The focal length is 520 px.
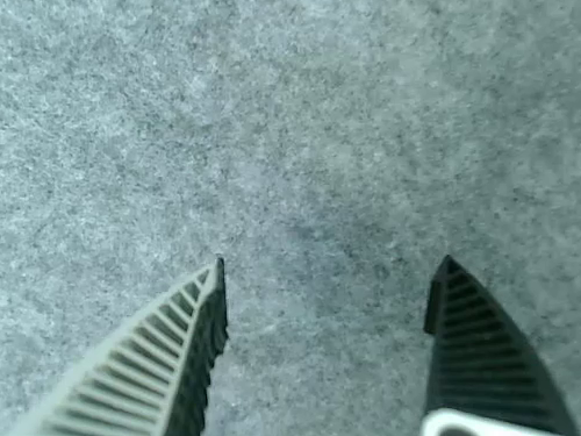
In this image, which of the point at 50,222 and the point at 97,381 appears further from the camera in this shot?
the point at 50,222

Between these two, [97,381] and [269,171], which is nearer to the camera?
[97,381]

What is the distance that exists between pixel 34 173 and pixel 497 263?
154mm

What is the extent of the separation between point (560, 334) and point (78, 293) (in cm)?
16.1

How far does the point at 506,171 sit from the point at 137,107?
0.12m

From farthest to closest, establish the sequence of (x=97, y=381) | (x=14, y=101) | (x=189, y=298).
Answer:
1. (x=14, y=101)
2. (x=189, y=298)
3. (x=97, y=381)

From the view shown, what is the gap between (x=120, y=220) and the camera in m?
0.17

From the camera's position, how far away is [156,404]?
0.09m

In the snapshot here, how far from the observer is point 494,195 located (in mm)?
175

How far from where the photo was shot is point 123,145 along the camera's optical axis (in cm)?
16.7

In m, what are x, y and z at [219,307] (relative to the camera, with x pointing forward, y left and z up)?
(0.119, 0.016, -0.020)

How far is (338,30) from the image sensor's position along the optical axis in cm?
16.6

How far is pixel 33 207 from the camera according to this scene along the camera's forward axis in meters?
0.17

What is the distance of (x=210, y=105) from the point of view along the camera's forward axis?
167mm

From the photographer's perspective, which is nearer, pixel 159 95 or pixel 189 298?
pixel 189 298

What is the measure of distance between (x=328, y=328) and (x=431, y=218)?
0.05 m

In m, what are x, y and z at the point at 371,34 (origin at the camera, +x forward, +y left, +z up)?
(0.167, -0.026, 0.059)

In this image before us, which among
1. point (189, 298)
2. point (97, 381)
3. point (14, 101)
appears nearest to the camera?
point (97, 381)

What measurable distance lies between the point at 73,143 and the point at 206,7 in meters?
0.06

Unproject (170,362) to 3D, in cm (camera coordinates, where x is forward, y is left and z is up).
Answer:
(9.4, 2.2, -2.6)

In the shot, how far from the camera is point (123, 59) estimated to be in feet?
0.54

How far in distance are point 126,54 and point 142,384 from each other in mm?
112

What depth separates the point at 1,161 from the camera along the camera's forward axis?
0.16m
